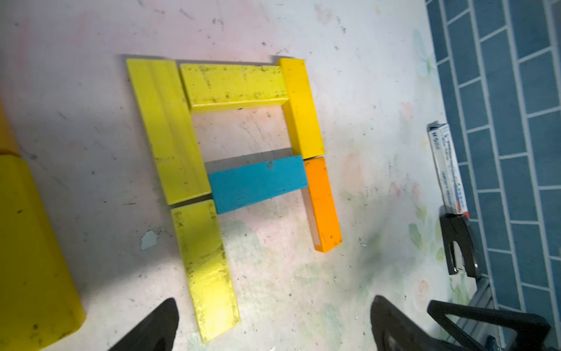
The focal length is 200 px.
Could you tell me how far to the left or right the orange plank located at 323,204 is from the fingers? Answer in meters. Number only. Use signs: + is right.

0.050

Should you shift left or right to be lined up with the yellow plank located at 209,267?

left

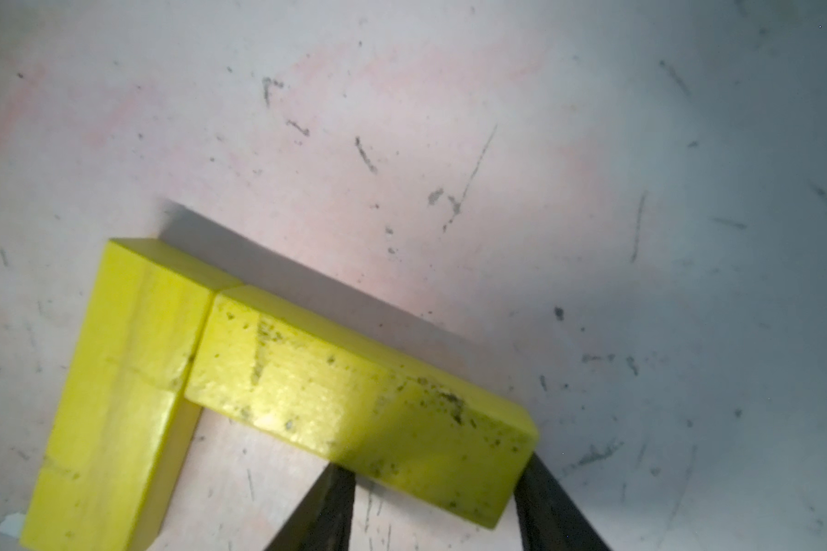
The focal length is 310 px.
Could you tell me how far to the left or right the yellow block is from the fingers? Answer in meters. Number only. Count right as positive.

-0.017

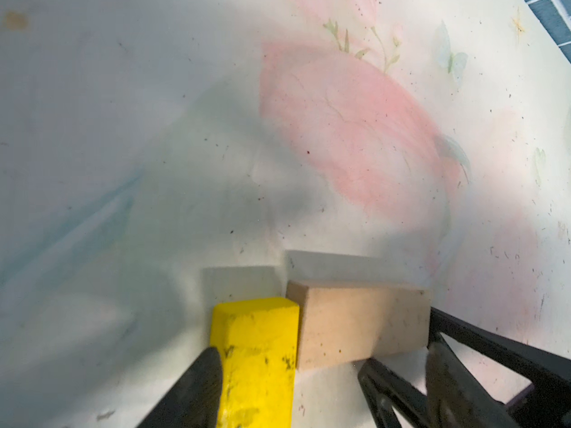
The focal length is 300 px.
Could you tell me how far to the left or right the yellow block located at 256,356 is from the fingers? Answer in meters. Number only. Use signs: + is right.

-0.024

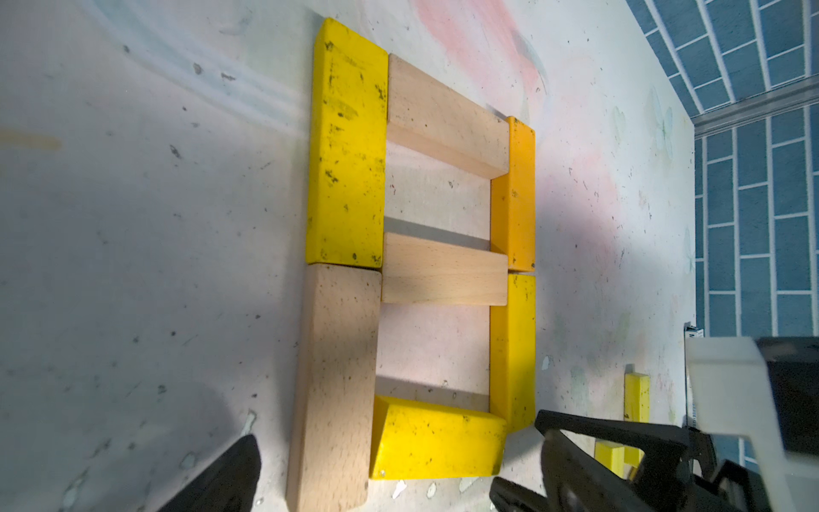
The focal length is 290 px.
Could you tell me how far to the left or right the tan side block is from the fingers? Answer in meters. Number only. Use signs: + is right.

-0.026

